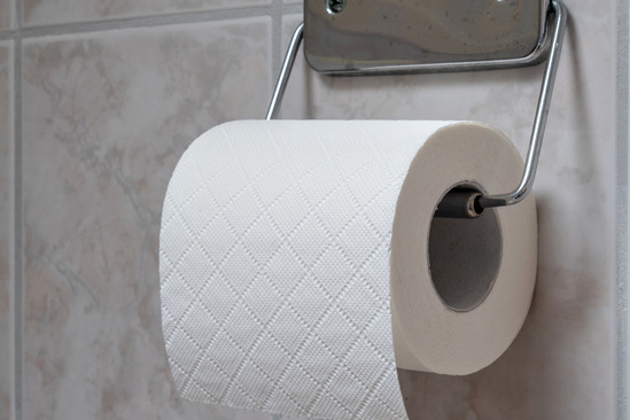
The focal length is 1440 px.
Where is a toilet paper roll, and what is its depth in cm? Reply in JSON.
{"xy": [339, 262], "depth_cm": 50.6}
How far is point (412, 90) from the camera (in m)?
0.61
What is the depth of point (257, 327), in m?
0.53
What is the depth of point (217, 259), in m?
0.54
